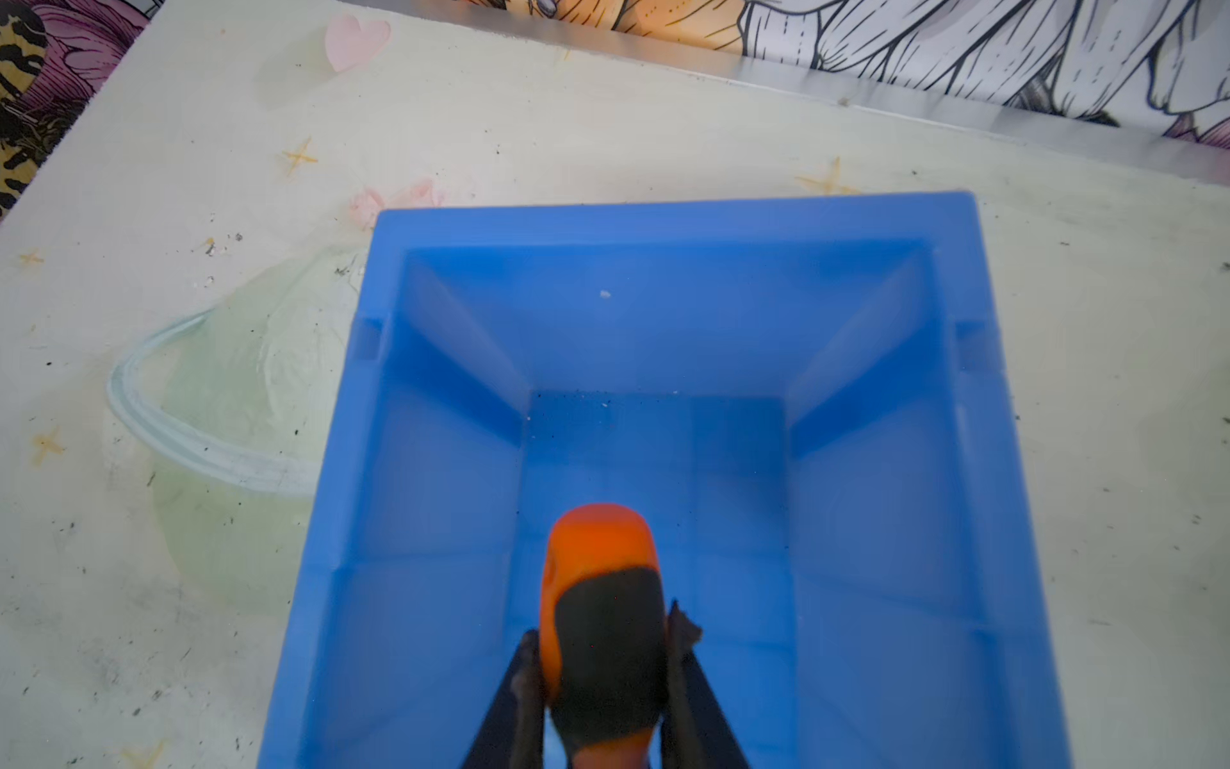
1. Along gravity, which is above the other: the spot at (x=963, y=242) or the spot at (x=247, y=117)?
The spot at (x=963, y=242)
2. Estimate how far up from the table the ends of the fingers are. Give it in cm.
About 10.2cm
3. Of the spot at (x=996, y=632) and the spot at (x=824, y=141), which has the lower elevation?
The spot at (x=824, y=141)
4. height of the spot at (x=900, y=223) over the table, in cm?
About 11.1cm
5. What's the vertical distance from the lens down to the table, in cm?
About 20.6cm
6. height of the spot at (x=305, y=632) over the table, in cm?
About 11.1cm
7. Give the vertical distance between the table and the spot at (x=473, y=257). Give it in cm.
About 10.7cm
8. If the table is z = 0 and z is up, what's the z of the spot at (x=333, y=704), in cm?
About 10.6cm
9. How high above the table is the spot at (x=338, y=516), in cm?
About 11.1cm
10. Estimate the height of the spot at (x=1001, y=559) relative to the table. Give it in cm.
About 11.1cm
